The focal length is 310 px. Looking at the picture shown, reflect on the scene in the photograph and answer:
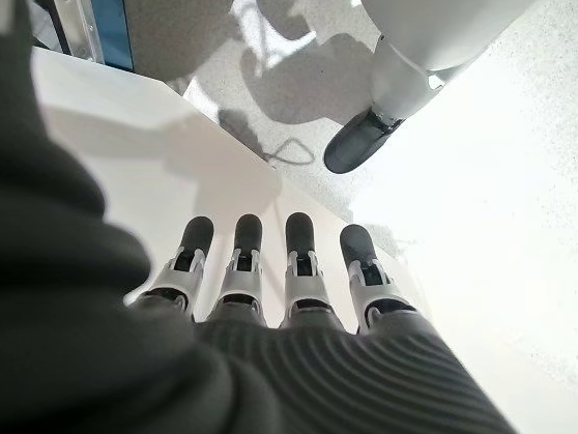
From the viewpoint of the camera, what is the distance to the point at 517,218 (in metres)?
0.534

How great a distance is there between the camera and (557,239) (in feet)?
1.749

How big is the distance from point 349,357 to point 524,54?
0.582 m

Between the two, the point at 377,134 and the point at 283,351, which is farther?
the point at 377,134

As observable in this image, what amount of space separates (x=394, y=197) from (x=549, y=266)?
263 mm

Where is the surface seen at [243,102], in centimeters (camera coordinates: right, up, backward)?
(-8.0, 20.1, -54.3)

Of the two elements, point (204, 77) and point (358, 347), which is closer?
point (358, 347)

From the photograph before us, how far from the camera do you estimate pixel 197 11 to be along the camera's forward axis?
51.9 centimetres

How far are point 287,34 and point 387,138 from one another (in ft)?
0.749

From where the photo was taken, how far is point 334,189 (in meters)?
0.560

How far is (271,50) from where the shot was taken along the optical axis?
20.35 inches

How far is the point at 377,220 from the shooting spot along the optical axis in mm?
562

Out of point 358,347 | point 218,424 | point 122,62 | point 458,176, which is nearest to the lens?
point 218,424

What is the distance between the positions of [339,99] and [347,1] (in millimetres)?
135

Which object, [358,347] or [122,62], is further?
[122,62]

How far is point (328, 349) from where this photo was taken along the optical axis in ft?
0.225

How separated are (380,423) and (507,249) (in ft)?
1.943

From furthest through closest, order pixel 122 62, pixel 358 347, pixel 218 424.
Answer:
pixel 122 62 → pixel 358 347 → pixel 218 424

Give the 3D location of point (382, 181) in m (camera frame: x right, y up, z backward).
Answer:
(0.155, 0.059, -0.547)

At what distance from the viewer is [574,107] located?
490 mm

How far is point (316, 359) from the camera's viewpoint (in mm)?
65

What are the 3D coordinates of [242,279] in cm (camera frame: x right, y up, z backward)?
(-1.7, -2.3, -11.2)

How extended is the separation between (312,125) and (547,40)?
0.334 meters
